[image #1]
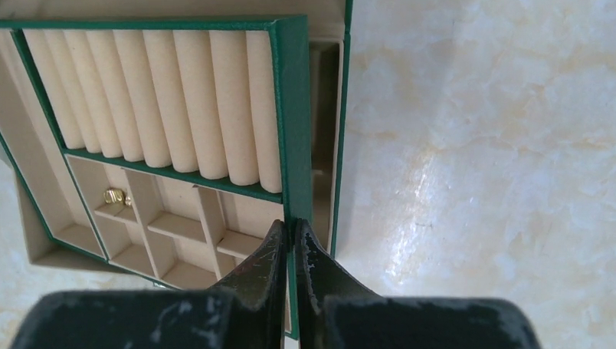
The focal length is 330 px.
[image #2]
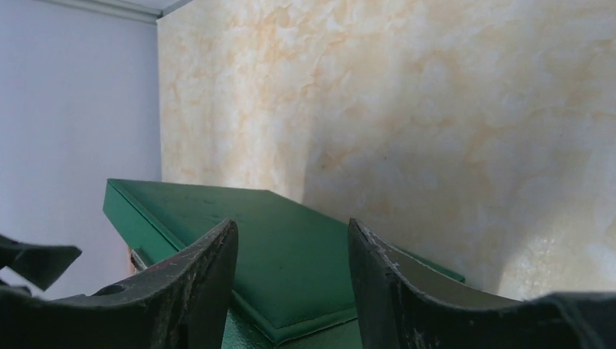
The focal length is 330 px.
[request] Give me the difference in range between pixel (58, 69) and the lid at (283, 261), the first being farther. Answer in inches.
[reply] Pixel (58, 69) sits 19.2 inches further back.
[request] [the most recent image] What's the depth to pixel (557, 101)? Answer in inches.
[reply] Roughly 8.9 inches.
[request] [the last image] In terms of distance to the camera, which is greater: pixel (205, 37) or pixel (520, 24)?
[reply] Probably pixel (205, 37).
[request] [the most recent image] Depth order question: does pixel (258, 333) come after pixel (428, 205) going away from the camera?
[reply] No.
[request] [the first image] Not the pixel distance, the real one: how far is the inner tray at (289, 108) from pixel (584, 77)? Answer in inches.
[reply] roughly 8.8 inches
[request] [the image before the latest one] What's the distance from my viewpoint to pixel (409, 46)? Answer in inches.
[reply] About 9.3 inches.
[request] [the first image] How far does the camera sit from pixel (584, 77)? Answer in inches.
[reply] About 9.0 inches.
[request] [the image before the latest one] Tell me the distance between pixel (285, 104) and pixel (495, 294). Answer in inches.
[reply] Somewhere around 10.0 inches.
